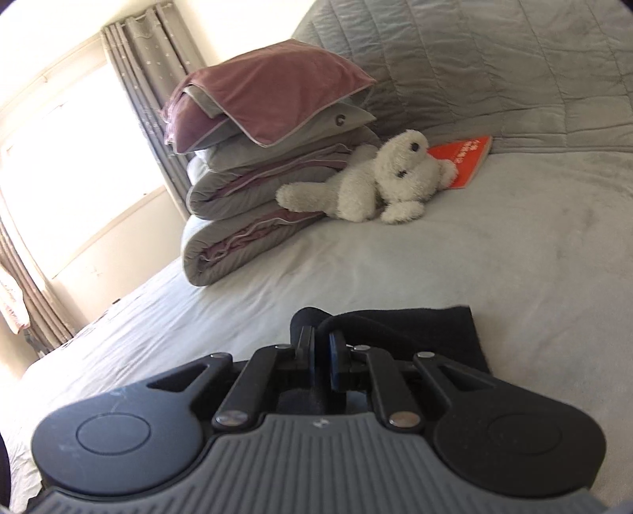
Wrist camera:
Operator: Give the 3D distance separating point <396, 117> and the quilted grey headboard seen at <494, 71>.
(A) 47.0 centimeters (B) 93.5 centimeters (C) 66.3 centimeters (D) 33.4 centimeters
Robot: D
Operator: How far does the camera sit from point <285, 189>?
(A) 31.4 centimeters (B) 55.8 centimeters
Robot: B
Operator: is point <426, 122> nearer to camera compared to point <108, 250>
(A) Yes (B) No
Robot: A
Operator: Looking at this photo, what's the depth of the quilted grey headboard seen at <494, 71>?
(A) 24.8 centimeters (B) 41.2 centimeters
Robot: B
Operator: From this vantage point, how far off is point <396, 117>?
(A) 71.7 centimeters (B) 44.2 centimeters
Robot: A
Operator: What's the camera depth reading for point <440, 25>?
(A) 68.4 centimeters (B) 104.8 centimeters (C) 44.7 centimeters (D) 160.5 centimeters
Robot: C
